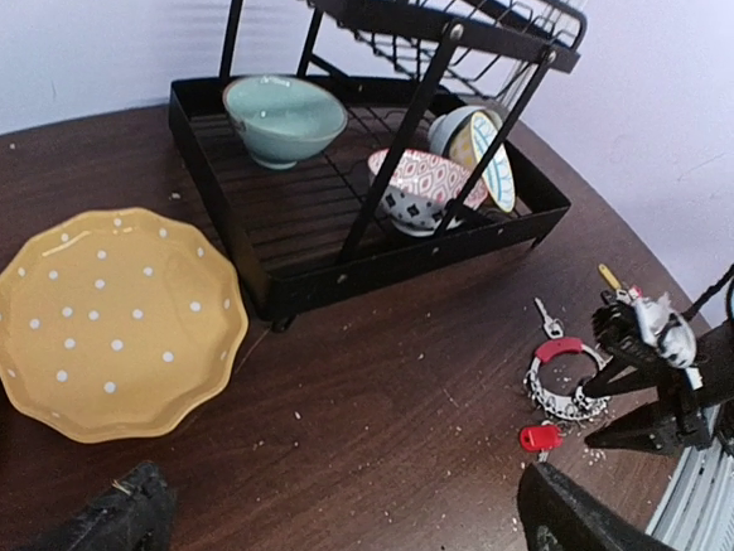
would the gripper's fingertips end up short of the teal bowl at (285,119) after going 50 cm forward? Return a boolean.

False

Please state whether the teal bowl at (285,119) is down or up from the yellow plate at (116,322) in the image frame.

Up

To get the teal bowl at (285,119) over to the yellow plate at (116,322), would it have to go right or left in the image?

Left

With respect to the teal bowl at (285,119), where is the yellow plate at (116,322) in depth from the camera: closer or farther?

Closer

